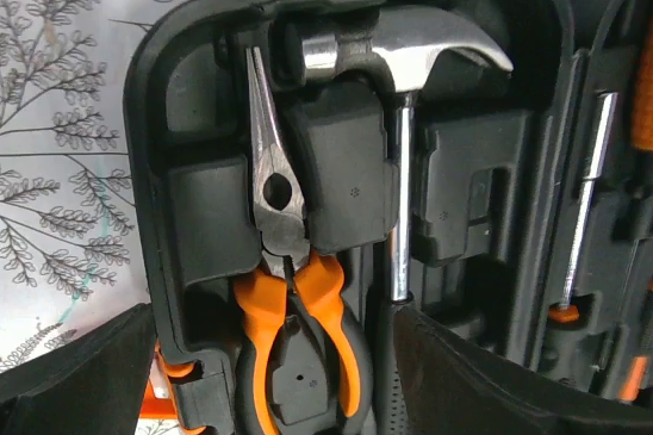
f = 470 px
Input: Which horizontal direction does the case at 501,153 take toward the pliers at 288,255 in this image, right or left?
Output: left
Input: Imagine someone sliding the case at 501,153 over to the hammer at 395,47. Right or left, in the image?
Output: left
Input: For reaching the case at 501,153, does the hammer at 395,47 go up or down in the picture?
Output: down
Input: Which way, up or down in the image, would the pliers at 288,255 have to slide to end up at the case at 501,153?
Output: up
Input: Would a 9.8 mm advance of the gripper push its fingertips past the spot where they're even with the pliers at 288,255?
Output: no
